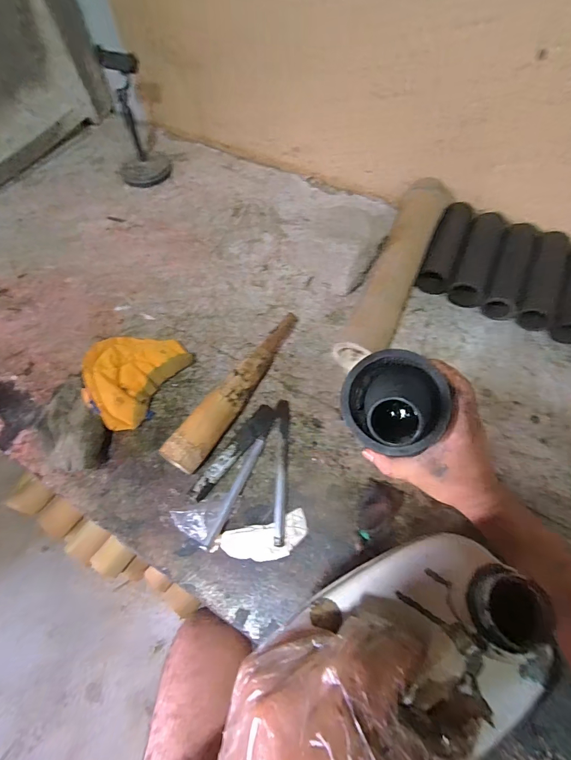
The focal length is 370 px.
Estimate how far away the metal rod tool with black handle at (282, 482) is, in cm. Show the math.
Endpoints: (283, 400), (279, 547)
True size ≈ 19.2 cm
Size in the image = sqrt((283 - 279)^2 + (547 - 400)^2) = 147 px
Distance = focal length * true size / size in the image = 370 * 19.2 / 147 = 48.3 cm
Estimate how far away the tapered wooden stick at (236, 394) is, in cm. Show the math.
Endpoints: (297, 318), (168, 463)
True size ≈ 27.2 cm
Size in the image = sqrt((297 - 168)^2 + (463 - 318)^2) = 194 px
Distance = focal length * true size / size in the image = 370 * 27.2 / 194 = 51.9 cm
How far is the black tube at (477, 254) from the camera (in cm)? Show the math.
Endpoints: (494, 212), (460, 306)
True size ≈ 17.1 cm
Size in the image = sqrt((494 - 460)^2 + (306 - 212)^2) = 100 px
Distance = focal length * true size / size in the image = 370 * 17.1 / 100 = 63.3 cm
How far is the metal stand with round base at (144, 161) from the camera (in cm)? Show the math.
Endpoints: (121, 51), (149, 187)
True size ≈ 27.3 cm
Size in the image = sqrt((149 - 121)^2 + (187 - 51)^2) = 139 px
Distance = focal length * true size / size in the image = 370 * 27.3 / 139 = 72.7 cm
